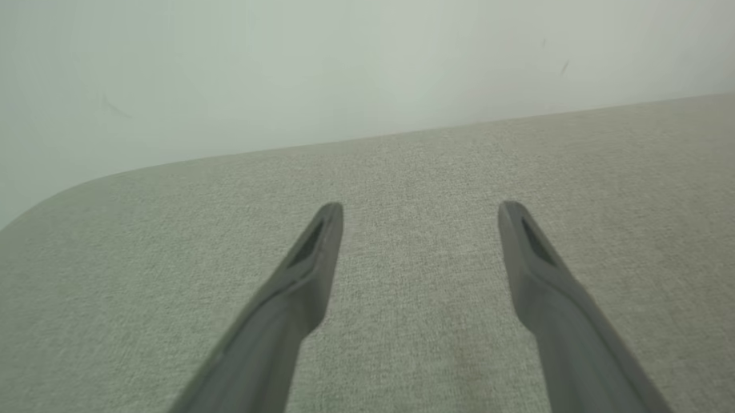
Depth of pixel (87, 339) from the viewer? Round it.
0.21 m

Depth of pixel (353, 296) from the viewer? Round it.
0.20 m

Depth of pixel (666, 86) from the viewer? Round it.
0.50 m

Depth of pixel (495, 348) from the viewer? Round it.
0.16 m

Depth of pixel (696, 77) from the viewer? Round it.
0.50 m

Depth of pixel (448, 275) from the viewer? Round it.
0.20 m

